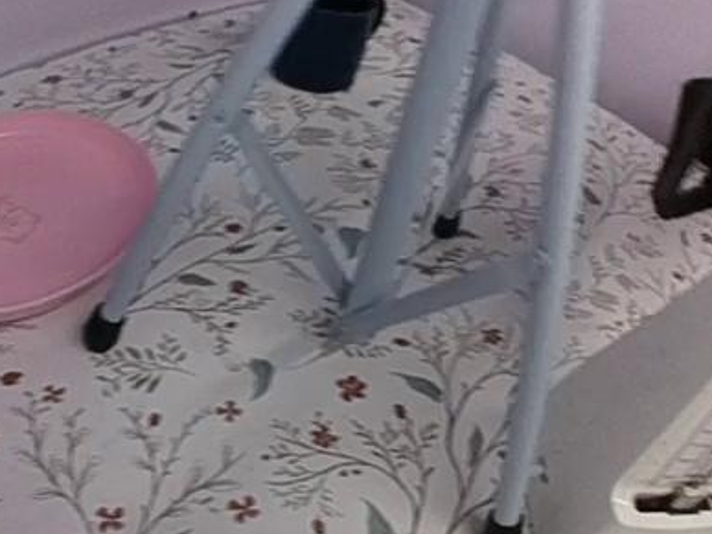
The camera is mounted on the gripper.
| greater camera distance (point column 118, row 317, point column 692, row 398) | Point column 118, row 317 |
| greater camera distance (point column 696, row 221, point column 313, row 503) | Point column 696, row 221 |
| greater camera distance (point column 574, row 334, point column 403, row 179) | Point column 574, row 334 |
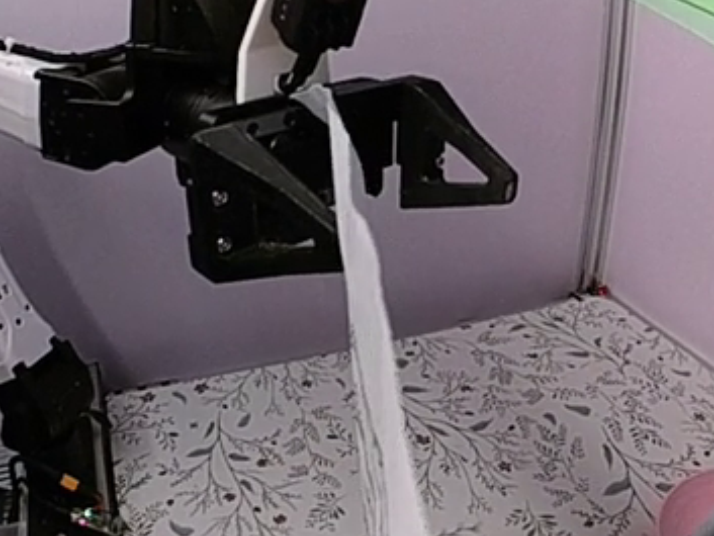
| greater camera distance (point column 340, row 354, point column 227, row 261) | Point column 340, row 354 |
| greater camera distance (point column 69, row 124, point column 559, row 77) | Point column 559, row 77 |
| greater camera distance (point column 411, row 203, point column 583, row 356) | Point column 583, row 356 |
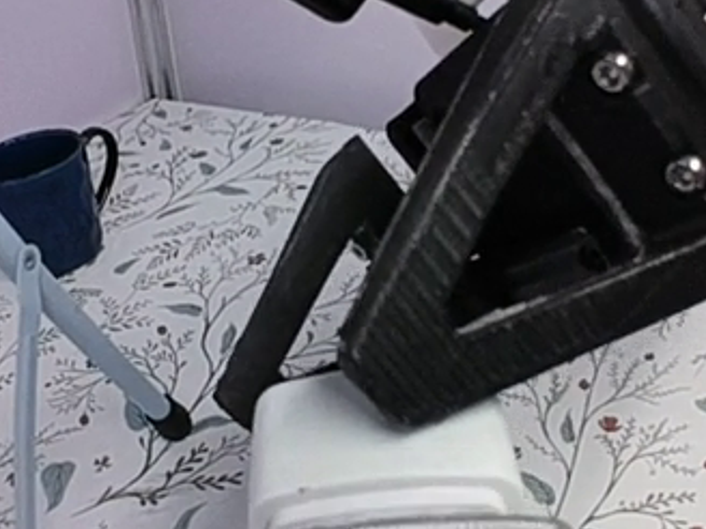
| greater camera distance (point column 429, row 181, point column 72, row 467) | Point column 72, row 467 |
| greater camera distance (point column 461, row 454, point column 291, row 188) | Point column 291, row 188 |
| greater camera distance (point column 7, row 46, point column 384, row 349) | Point column 7, row 46 |
